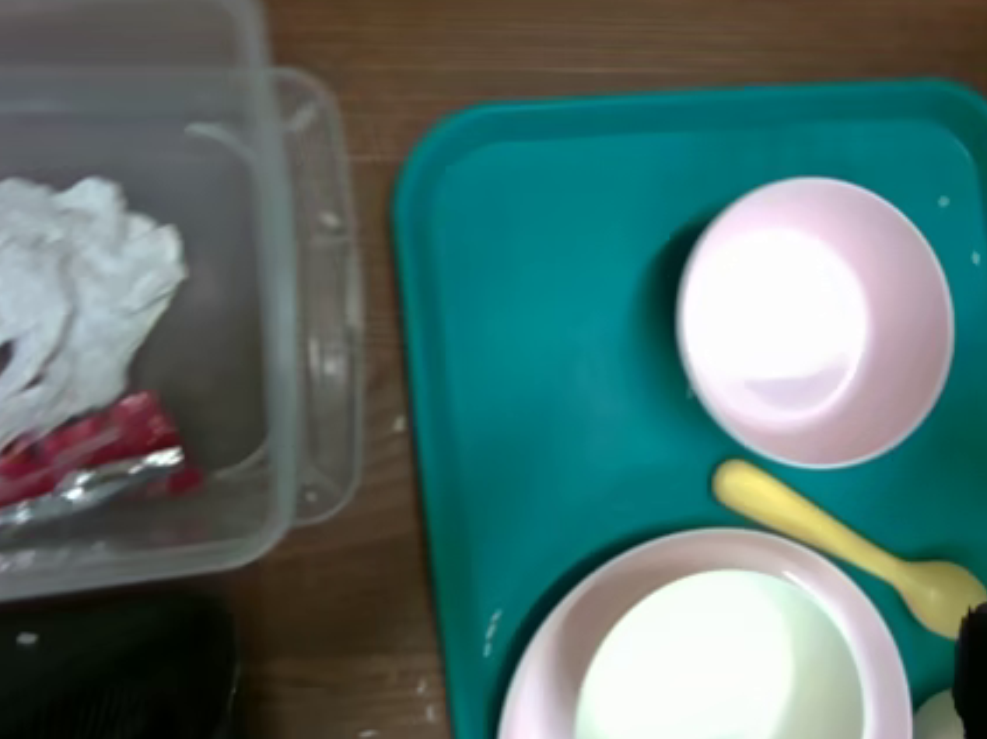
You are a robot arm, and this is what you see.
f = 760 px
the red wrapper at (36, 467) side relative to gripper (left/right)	left
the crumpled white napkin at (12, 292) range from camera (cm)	27
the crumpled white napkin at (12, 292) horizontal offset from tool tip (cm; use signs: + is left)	21
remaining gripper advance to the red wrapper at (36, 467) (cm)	15
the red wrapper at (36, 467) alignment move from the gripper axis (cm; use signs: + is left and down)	[20, 8]
